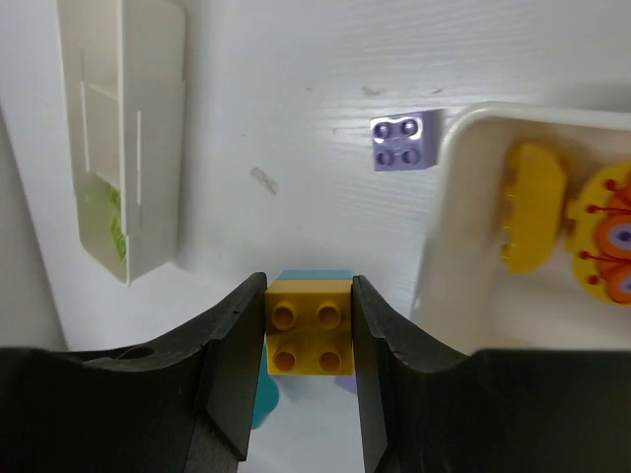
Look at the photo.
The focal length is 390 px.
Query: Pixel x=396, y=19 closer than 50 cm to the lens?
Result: yes
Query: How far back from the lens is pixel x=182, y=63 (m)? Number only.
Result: 0.325
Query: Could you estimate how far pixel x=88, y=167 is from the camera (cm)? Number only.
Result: 38.1
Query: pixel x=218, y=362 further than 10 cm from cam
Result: no
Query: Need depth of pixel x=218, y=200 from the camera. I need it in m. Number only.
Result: 0.354
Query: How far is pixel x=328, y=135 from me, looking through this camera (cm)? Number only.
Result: 26.7
